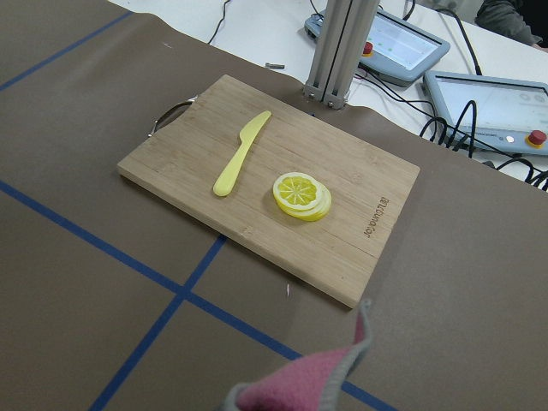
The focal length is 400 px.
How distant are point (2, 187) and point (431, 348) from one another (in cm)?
51.3

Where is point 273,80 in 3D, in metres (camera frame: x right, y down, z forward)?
(-0.002, -0.203, 0.648)

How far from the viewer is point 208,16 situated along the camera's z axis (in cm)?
94.6

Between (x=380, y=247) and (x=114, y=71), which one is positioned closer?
(x=380, y=247)

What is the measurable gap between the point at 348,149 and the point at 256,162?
0.443 feet

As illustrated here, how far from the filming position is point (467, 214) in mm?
531

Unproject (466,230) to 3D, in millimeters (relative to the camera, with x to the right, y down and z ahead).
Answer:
(248, 34, 513)

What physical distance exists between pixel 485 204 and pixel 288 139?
0.29m

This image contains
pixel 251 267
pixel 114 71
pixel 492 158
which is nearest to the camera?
pixel 251 267

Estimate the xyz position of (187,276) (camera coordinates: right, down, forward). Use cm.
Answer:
(-9.4, 7.7, 42.5)

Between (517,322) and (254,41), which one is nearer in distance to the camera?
(517,322)

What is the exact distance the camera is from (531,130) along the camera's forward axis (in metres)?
0.79

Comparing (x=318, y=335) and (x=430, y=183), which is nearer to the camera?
(x=318, y=335)

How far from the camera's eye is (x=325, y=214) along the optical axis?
477mm

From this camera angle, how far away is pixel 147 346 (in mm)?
378

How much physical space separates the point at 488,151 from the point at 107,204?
668 mm

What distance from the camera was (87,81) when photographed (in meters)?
0.59

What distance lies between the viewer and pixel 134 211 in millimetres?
465

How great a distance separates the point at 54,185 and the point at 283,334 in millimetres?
321

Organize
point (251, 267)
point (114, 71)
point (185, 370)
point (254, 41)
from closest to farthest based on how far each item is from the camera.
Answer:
point (185, 370) → point (251, 267) → point (114, 71) → point (254, 41)

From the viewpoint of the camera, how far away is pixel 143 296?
1.330 feet

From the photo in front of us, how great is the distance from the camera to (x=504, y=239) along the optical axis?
1.687 ft

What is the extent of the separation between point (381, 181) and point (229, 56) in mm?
344
